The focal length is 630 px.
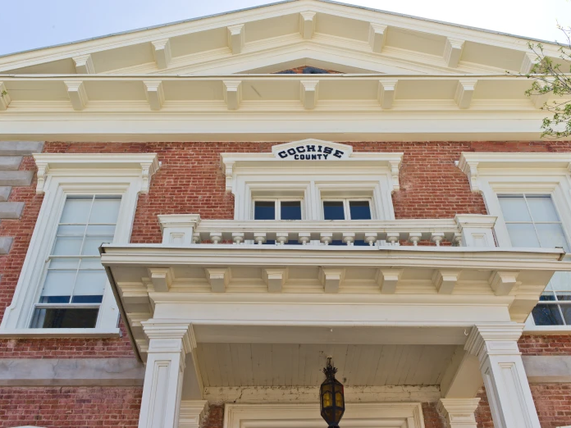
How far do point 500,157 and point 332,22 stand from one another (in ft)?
14.8

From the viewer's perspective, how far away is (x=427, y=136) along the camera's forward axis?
38.3 feet

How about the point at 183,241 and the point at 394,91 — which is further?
the point at 394,91

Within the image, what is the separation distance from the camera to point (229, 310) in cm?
706

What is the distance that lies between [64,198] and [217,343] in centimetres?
485

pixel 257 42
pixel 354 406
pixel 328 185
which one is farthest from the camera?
pixel 257 42

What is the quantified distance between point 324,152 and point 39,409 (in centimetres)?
627

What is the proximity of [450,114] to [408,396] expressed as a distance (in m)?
5.77

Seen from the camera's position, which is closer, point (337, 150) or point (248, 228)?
point (248, 228)

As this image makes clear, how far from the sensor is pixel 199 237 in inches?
304

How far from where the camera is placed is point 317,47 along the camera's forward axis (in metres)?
13.1

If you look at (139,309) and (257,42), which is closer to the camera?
(139,309)

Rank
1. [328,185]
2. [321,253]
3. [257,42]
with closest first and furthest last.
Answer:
[321,253] → [328,185] → [257,42]

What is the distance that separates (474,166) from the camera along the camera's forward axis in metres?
11.0

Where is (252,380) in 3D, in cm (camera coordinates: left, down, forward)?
(44, 222, 839)

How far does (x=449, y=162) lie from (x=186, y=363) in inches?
246

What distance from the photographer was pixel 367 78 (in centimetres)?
1172

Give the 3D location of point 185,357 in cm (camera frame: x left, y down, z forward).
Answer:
(115, 166, 727)

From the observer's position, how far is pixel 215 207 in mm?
10615

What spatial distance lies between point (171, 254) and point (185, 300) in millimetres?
573

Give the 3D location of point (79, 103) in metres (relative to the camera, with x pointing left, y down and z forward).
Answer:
(3.85, -2.07, 11.75)

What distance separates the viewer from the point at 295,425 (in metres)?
8.36

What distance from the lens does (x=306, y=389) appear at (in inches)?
337
